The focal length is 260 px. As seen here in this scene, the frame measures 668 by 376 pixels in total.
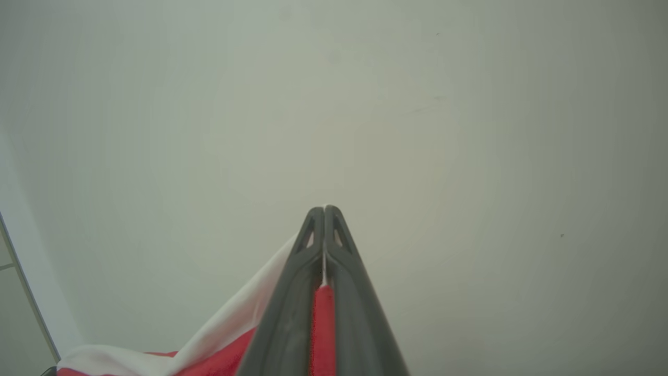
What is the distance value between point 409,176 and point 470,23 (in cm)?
26.7

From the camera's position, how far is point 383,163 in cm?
47.6

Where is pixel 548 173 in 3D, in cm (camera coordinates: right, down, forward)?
(36.7, -6.0, 42.6)

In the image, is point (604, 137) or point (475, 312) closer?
point (604, 137)

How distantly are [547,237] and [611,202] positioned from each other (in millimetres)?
114

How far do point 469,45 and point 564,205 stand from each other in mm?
320

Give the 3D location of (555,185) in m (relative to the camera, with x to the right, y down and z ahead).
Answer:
(0.381, -0.040, 0.427)

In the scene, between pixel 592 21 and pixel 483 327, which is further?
pixel 483 327

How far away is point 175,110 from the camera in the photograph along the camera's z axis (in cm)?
50.6

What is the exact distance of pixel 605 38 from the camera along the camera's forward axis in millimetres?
364

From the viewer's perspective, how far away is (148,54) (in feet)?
1.617

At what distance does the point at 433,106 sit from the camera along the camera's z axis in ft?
1.447

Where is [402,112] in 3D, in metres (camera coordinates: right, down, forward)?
(0.122, -0.171, 0.453)

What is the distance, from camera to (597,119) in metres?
0.390

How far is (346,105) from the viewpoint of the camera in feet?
1.544

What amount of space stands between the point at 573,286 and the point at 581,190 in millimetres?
175

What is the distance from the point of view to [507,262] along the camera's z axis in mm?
472

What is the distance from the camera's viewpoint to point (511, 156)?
0.433 meters

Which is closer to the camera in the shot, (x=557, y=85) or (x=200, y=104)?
(x=557, y=85)

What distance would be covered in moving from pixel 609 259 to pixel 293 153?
608 mm

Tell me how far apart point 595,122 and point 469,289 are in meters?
0.351
